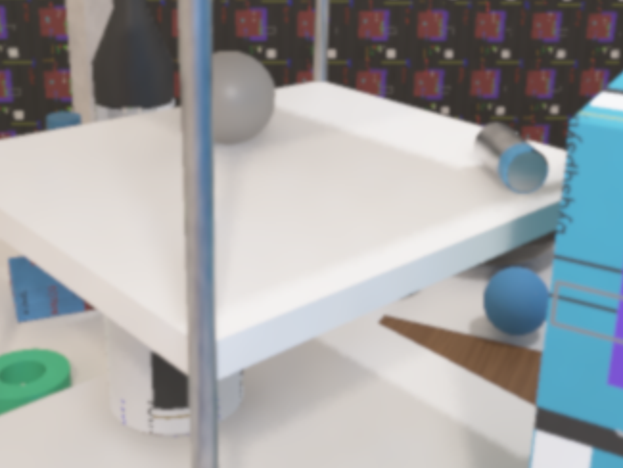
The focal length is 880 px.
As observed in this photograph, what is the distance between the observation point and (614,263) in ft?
1.099

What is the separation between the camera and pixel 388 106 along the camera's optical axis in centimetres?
63.5

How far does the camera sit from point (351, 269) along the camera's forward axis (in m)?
0.384

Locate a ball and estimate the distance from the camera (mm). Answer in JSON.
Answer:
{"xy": [240, 96], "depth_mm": 509}

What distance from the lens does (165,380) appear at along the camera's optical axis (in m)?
0.563

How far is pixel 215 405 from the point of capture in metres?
0.331

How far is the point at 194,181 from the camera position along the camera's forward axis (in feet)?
0.963

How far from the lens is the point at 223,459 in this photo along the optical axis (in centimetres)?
56.6

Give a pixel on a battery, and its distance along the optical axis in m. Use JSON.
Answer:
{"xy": [510, 158], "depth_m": 0.463}

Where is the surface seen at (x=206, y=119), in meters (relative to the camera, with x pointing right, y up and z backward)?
(-0.034, 0.037, -0.286)

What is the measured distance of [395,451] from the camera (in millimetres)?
573
